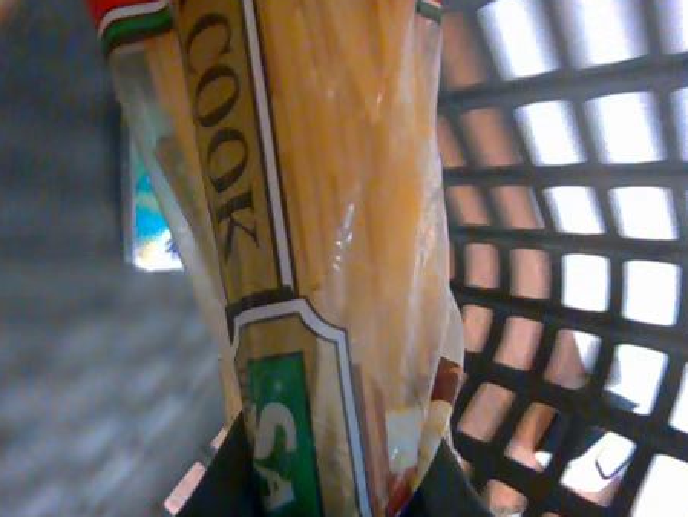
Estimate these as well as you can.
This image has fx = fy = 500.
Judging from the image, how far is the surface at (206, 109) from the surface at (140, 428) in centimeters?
23.3 cm

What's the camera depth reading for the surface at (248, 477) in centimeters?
6.8 cm

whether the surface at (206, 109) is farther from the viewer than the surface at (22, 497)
no

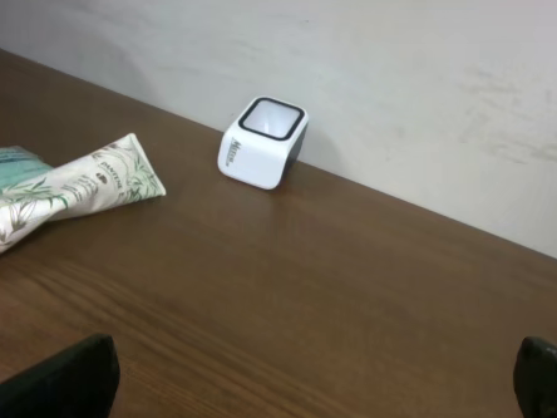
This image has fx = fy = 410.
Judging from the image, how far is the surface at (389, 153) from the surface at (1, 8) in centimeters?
76.0 cm

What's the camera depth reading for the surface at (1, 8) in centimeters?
79.3 cm

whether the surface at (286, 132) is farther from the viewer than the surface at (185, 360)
yes

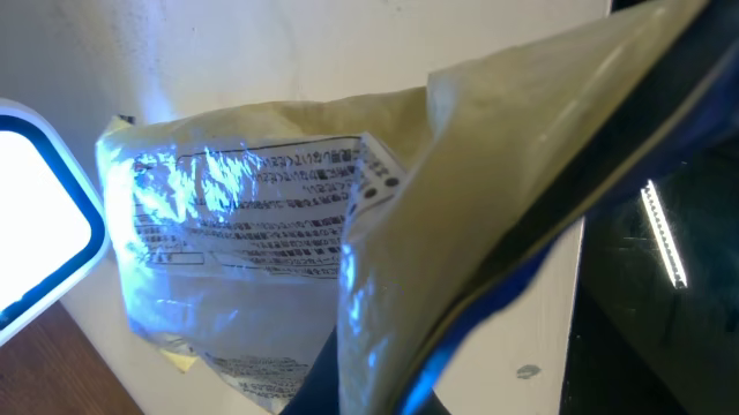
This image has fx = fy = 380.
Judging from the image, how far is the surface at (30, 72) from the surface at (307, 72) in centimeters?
14.6 cm

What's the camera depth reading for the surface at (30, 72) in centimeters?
19.7 cm

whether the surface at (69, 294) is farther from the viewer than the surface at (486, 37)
yes

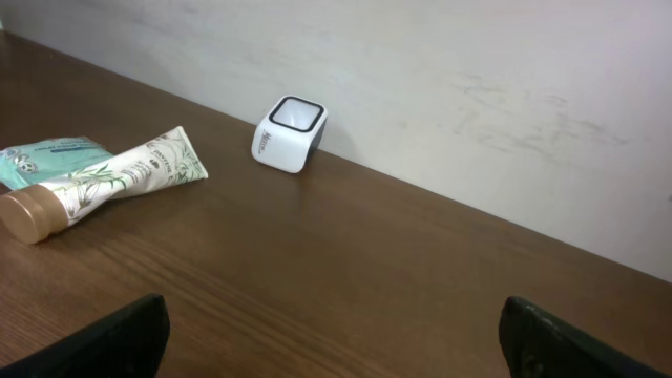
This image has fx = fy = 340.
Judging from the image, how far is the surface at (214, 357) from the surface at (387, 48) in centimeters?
49.9 cm

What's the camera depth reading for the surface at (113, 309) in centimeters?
27.1 cm

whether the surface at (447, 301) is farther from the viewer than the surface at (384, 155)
no

